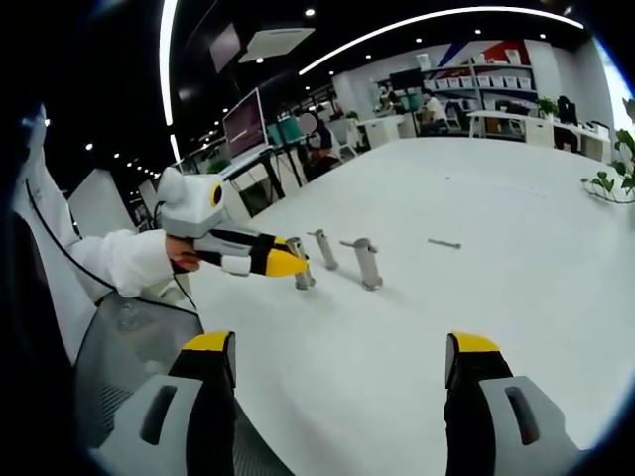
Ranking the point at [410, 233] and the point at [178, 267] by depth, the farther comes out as the point at [410, 233].
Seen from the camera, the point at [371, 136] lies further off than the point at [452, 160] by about 2694 millimeters.
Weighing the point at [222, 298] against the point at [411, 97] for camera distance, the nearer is the point at [222, 298].
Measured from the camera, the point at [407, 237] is 315 millimeters away.
